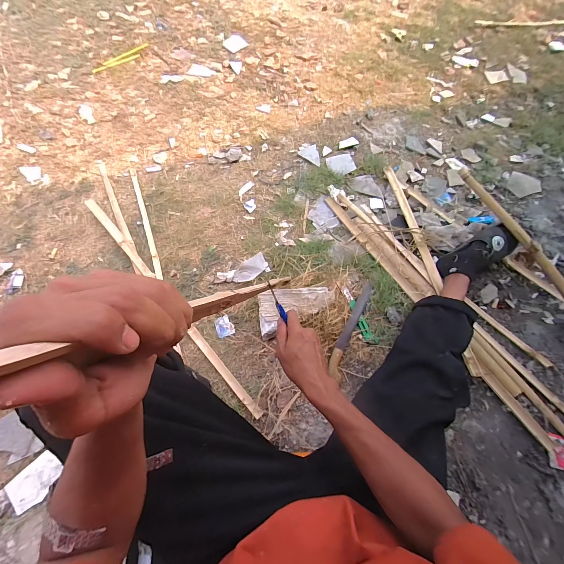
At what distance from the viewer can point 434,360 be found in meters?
0.576

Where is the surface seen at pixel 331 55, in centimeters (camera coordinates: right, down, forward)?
(26.9, -123.2, 153.1)

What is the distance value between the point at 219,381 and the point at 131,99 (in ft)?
4.439

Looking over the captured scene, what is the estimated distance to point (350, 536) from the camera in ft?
1.066

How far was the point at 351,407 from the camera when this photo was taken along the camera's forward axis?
0.402 m

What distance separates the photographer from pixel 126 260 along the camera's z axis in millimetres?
947

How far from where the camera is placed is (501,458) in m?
0.698

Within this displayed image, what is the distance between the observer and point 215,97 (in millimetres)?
1326

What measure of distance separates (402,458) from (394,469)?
0.019 m

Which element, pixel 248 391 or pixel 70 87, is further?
pixel 70 87

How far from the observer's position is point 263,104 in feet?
4.386

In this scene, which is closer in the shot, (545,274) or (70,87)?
(545,274)

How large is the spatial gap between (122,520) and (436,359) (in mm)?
567

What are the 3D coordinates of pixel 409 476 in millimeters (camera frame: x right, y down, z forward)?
(158, 241, 348)

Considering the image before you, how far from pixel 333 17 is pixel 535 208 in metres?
1.634

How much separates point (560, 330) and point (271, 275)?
2.792 feet

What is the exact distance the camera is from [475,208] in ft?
3.447

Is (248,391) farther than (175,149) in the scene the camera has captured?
No

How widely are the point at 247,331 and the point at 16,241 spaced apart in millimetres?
885

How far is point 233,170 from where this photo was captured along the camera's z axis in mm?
1143

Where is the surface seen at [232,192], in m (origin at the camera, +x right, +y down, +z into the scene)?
(-0.191, -0.345, 1.077)

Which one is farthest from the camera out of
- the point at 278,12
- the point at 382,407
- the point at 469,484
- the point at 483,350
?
the point at 278,12

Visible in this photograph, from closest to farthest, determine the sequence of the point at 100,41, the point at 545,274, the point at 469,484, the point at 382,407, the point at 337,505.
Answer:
the point at 337,505, the point at 382,407, the point at 469,484, the point at 545,274, the point at 100,41
